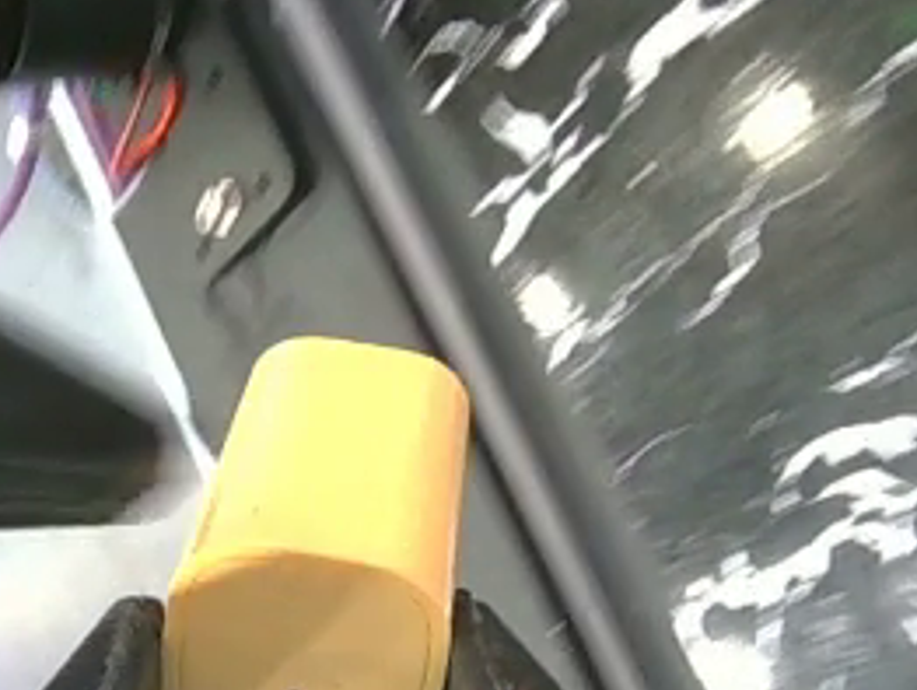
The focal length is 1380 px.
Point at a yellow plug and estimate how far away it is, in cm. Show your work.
Location: (302, 656)
Edges: (171, 582), (448, 622)
Size in pixels = sqrt((448 - 171)^2 + (622 - 582)^2) = 280 px
Actual size: about 2.6 cm
Distance = focal length * actual size / size in pixels = 1380 * 2.6 / 280 = 12.8 cm
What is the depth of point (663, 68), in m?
0.33
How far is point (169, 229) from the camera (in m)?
0.50
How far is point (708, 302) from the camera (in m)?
0.34
